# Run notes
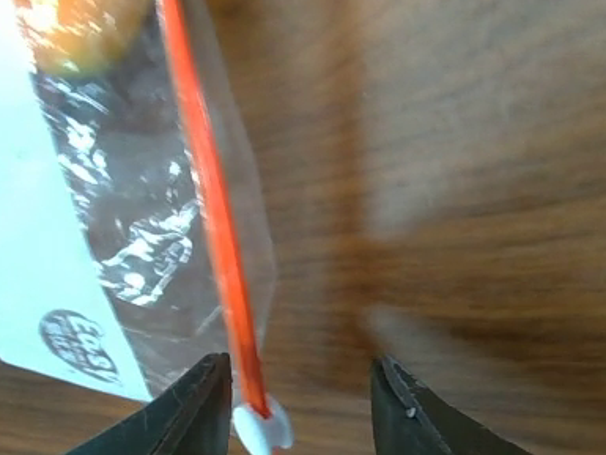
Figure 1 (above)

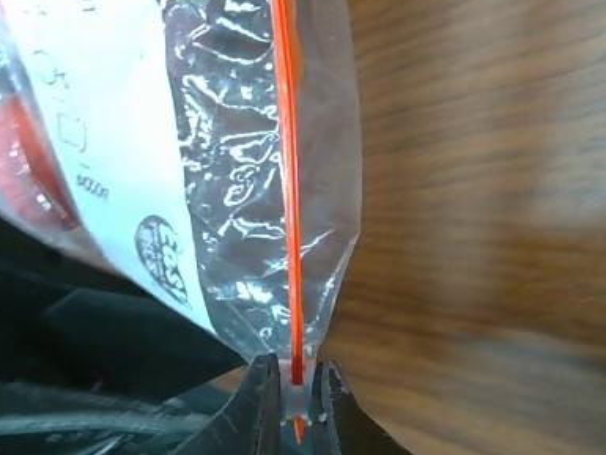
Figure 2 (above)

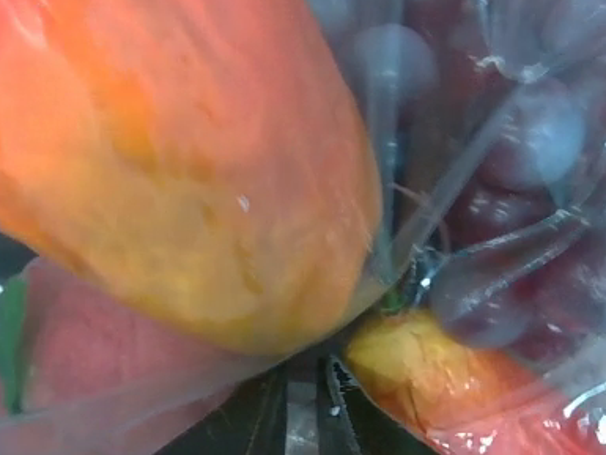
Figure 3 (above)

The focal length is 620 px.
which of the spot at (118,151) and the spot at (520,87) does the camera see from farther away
the spot at (520,87)
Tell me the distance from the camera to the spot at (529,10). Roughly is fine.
132 mm
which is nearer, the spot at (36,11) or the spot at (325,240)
the spot at (36,11)
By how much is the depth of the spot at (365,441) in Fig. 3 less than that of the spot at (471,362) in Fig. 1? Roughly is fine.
68 mm
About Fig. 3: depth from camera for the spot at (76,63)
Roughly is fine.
94 mm
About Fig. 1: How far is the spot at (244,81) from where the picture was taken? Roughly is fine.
171 mm
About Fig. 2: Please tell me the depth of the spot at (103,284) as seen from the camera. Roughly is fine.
201 mm
